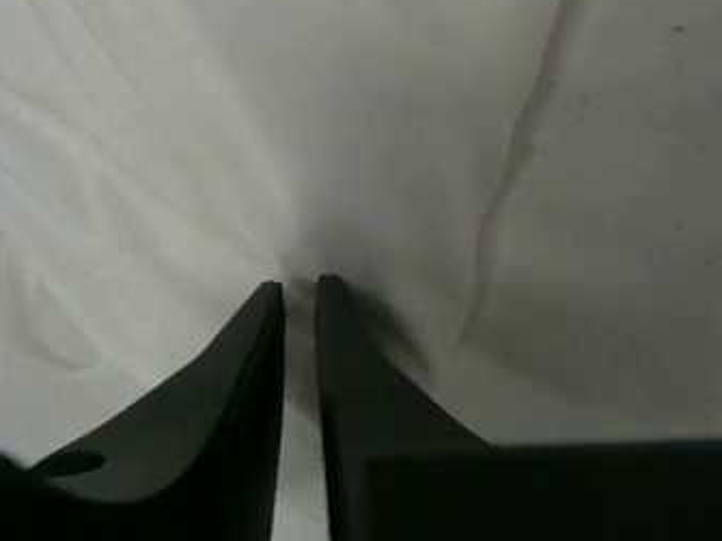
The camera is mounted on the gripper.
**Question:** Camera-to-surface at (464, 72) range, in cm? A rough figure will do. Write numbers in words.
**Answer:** Thirteen centimetres

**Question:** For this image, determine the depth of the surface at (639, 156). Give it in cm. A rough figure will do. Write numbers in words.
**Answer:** Twelve centimetres

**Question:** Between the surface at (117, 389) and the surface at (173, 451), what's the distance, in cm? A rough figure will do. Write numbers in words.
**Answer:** Fourteen centimetres

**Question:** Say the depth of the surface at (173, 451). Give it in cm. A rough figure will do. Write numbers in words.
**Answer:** Eight centimetres

